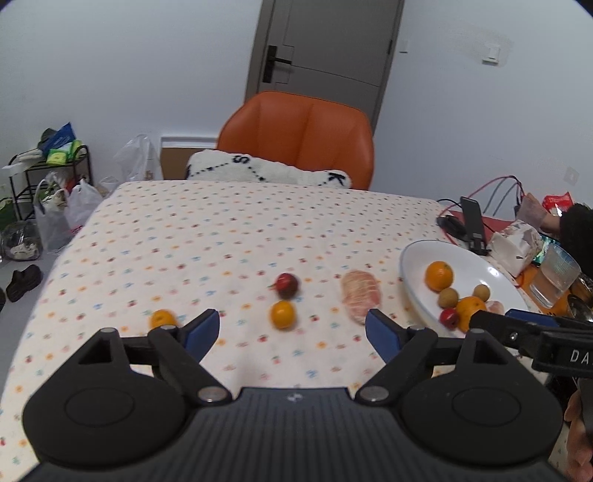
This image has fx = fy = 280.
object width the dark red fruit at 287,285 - 2.4 centimetres.
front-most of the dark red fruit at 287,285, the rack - The dark red fruit.
